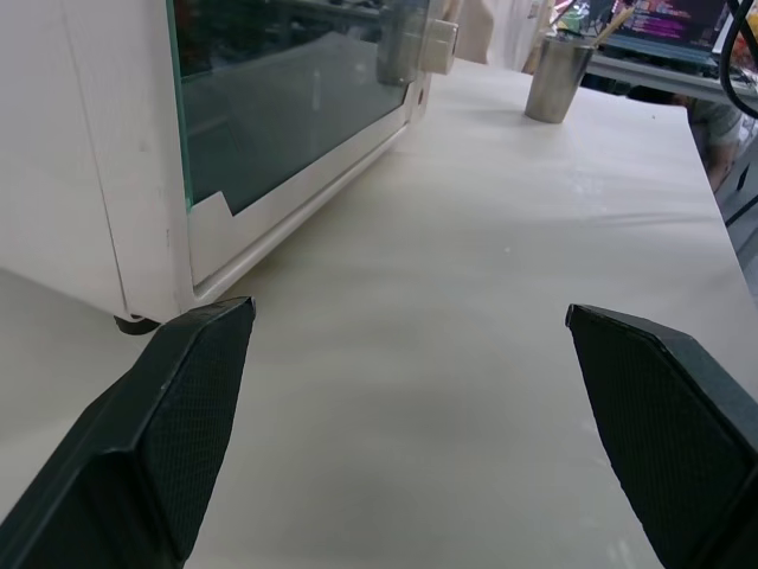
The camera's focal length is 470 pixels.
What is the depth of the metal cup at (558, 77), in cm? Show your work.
True span ≈ 4.7 cm
Edges: (537, 71), (580, 84)
Span in pixels = √((580 − 537)² + (84 − 71)²) = 45 px
Depth = focal length × true span / span in pixels = 470 × 4.7 / 45 = 49.1 cm
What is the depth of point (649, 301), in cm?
23.7
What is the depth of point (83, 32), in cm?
10.7
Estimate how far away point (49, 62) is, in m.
0.115
